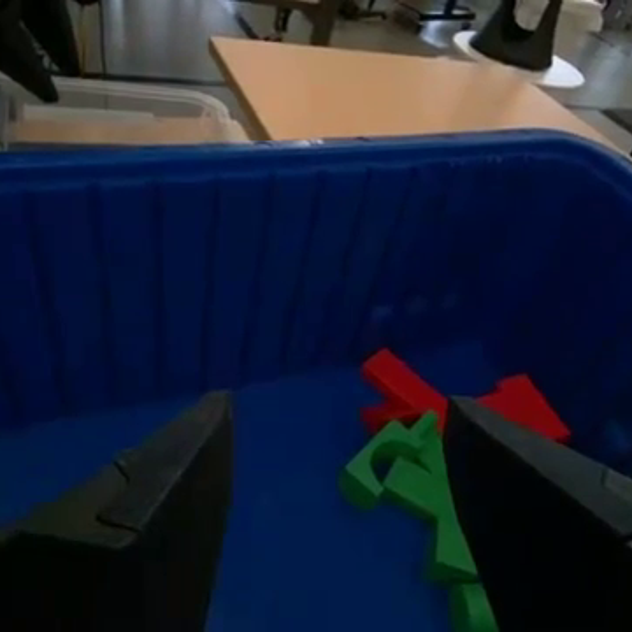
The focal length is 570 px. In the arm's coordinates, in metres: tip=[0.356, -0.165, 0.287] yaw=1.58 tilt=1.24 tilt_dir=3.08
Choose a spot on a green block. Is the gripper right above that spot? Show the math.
Green block: pixel (394, 445)
Spot straight below the gripper: below the picture
Gap right in the picture: about 0.118 m
Gap up in the picture: about 0.184 m
Picture right, in the arm's axes = (cos(yaw), sin(yaw)) = (cos(1.58), sin(1.58)) = (-0.009, 1.000)
Picture up, in the arm's axes = (-sin(yaw), cos(yaw)) = (-1.000, -0.009)
Move = gap right * picture right + gap up * picture up = 0.118 * (-0.009, 1.000) + 0.184 * (-1.000, -0.009) = (-0.185, 0.116) m
Goal = tip + move = (0.356, -0.165) + (-0.185, 0.116) = (0.171, -0.049) m
Distance to move = sqrt((-0.185)^2 + 0.116^2) = 0.218 m
Lined up (within 0.02 m)? 0.218 >= 0.02, so no
